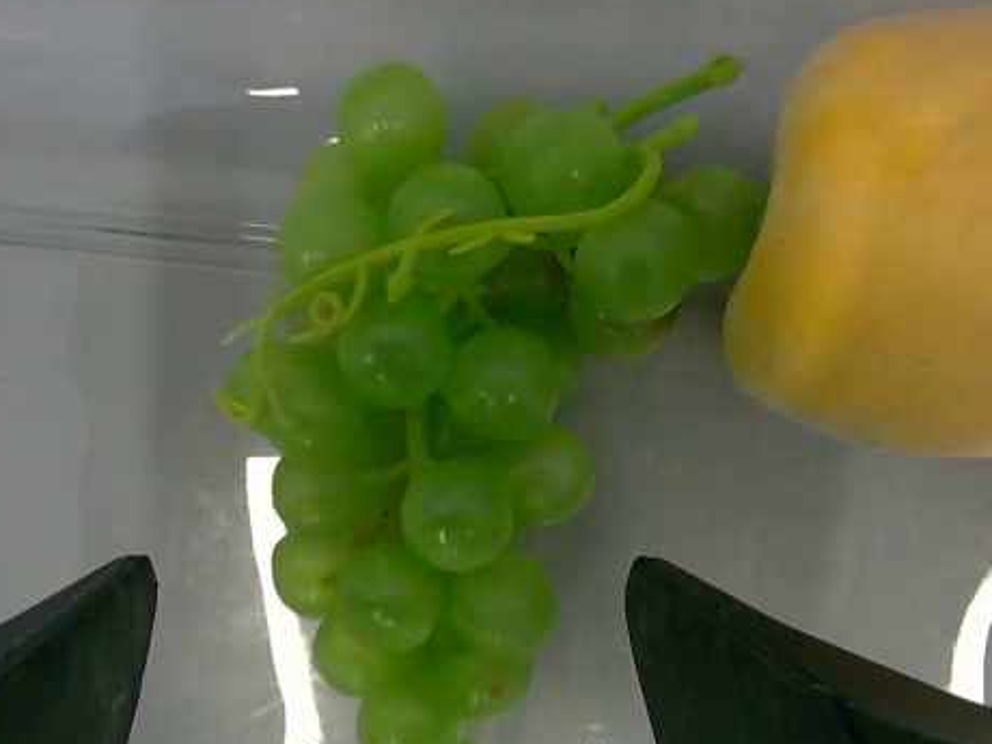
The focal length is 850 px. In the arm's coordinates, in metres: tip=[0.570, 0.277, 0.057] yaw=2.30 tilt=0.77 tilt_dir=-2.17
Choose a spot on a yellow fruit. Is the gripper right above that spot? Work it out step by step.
Yellow fruit: pixel (902, 307)
Where the gripper would land: (386, 576)
Offset right in the picture ≈ 0.073 m
Offset up in the picture ≈ 0.044 m
Picture right, in the arm's axes = (cos(yaw), sin(yaw)) = (cos(2.30), sin(2.30)) = (-0.666, 0.746)
Picture up, in the arm's axes = (-sin(yaw), cos(yaw)) = (-0.746, -0.666)
Move = offset right × picture right + offset up × picture up = 0.073 × (-0.666, 0.746) + 0.044 × (-0.746, -0.666) = (-0.081, 0.025) m
Goal = tip + move = (0.570, 0.277) + (-0.081, 0.025) = (0.489, 0.302) m
Length of the move = √((-0.081)² + 0.025²) = 0.085 m
Lined up (within 0.02 m)? 0.085 ≥ 0.02, so no
